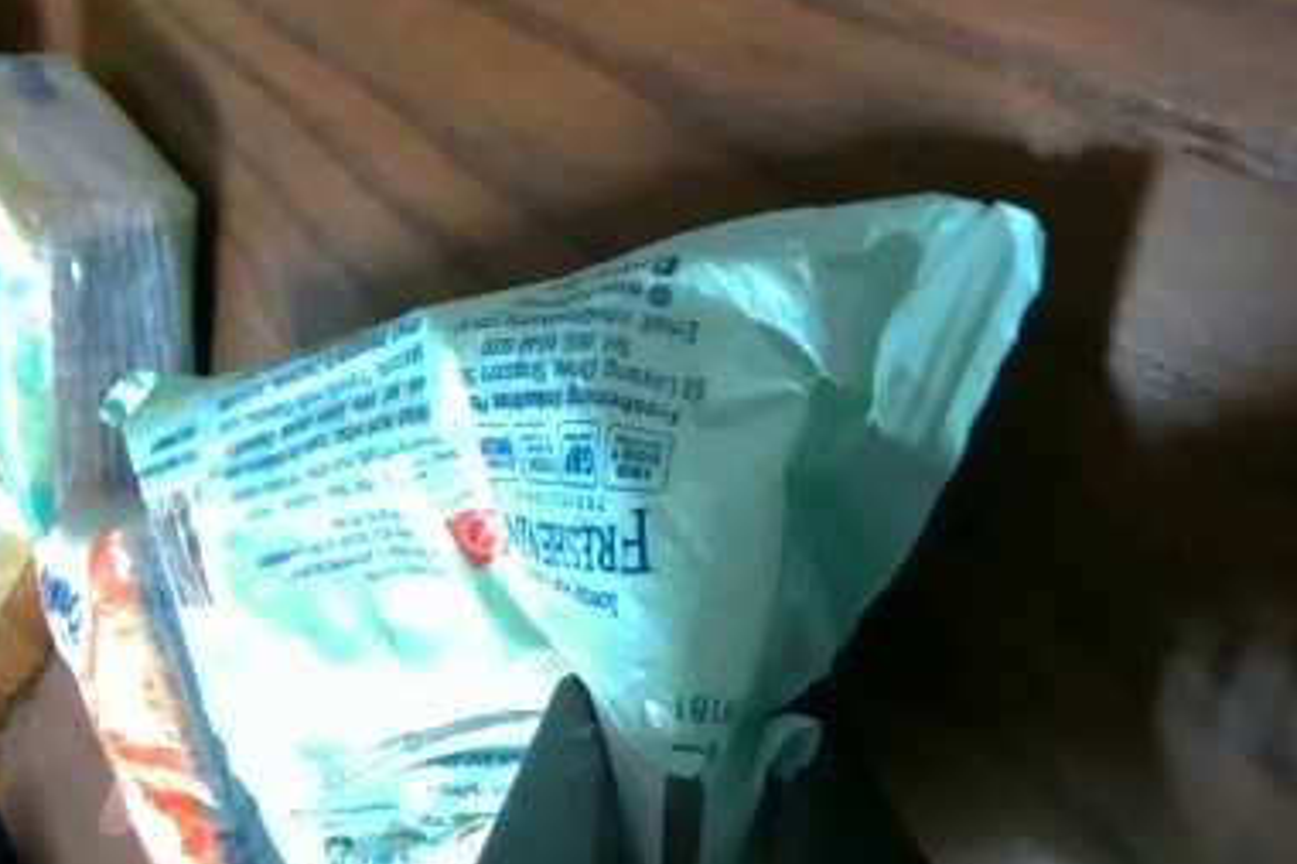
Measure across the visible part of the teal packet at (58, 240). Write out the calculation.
True size ~ 7.3 cm
Opposite edges: (53, 56), (67, 506)
Size in pixels = sqrt((67 - 53)**2 + (506 - 56)**2) = 450 px
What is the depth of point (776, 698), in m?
0.08
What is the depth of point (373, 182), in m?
0.13
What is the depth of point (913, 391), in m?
0.08
